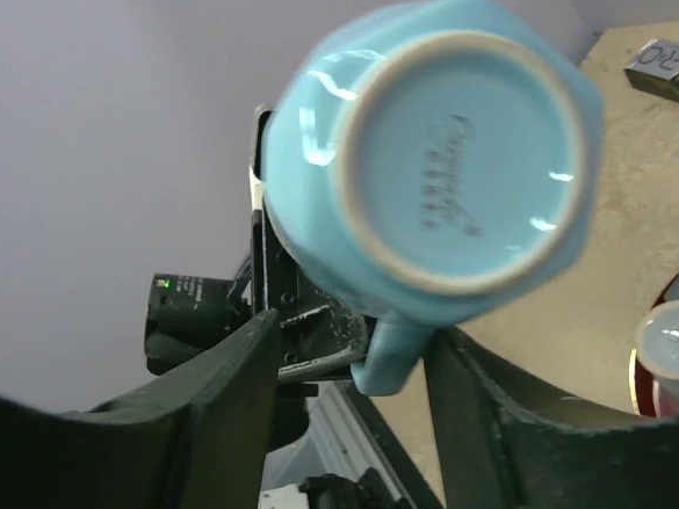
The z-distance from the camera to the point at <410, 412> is 643 mm.
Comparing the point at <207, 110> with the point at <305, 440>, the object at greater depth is the point at <305, 440>.
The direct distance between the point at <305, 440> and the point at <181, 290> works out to 579 mm.
